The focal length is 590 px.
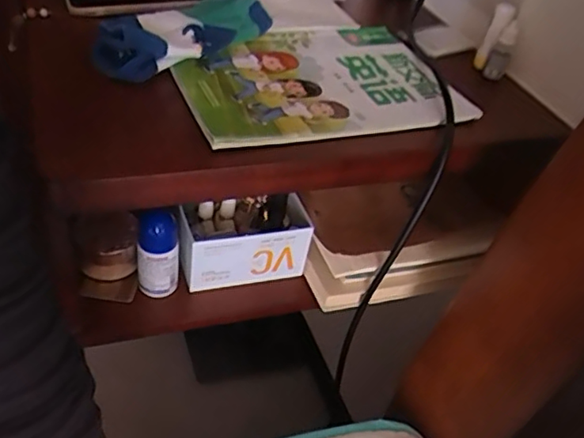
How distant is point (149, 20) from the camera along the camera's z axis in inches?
22.08

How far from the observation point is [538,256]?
49.0 cm

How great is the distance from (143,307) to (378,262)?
244 mm

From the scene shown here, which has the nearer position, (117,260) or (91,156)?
(91,156)

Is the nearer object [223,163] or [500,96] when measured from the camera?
[223,163]

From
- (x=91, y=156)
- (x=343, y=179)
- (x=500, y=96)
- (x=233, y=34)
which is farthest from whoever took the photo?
(x=500, y=96)

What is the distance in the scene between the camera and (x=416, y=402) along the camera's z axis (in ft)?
1.894

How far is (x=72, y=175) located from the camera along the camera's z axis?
0.418 meters

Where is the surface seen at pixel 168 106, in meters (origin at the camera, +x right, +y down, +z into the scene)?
(-0.111, -0.102, 0.524)

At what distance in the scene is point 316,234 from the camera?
605 mm

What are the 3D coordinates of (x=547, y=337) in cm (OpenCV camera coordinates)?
(18.6, 8.8, 44.6)

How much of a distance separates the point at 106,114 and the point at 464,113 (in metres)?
0.331

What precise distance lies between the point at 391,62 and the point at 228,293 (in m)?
0.295

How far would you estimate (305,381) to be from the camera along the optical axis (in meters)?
1.277

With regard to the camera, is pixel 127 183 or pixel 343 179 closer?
pixel 127 183

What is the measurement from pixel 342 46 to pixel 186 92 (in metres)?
0.197

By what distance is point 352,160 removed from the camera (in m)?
0.501

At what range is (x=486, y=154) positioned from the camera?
60.9cm

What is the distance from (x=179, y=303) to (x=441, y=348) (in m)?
0.265

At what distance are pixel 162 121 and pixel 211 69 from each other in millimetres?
83

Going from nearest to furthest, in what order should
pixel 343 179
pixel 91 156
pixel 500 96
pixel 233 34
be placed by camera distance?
1. pixel 91 156
2. pixel 343 179
3. pixel 233 34
4. pixel 500 96

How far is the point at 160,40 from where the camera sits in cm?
54.1

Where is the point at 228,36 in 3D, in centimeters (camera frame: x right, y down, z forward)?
(-6.2, -17.7, 57.1)
